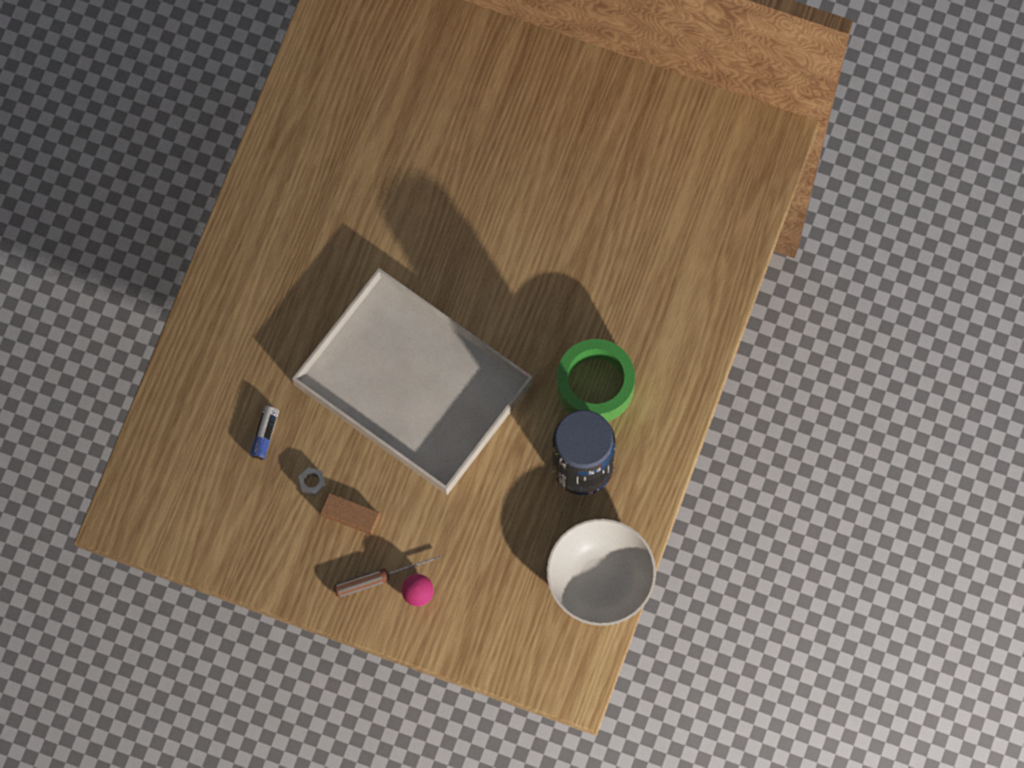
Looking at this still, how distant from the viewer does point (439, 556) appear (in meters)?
4.27

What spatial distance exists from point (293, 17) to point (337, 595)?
827mm

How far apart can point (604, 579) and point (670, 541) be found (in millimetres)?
651

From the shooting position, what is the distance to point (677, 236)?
14.417 ft

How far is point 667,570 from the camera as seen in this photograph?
16.051ft

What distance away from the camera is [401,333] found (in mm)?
4359

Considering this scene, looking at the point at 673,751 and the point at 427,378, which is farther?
the point at 673,751

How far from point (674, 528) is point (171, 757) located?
835 mm

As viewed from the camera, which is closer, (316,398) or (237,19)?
(316,398)

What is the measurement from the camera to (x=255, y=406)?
4.34 metres

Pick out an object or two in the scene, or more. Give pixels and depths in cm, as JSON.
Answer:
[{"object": "nut", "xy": [312, 473], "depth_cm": 429.8}]

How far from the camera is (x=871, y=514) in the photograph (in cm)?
491.2

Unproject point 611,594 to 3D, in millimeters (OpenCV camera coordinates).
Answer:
(132, 278, 4259)

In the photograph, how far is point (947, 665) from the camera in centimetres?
484.8

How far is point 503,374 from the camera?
4.34 m

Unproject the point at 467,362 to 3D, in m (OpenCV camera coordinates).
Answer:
(-0.060, -0.029, 4.347)

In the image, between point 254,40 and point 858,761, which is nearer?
point 858,761

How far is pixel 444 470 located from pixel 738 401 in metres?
0.79
